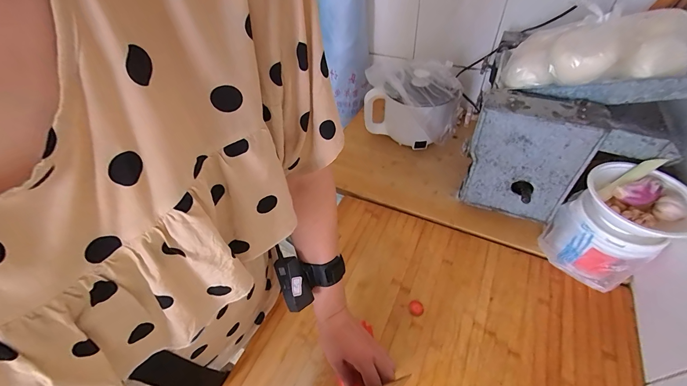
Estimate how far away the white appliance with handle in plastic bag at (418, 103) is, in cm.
77.8
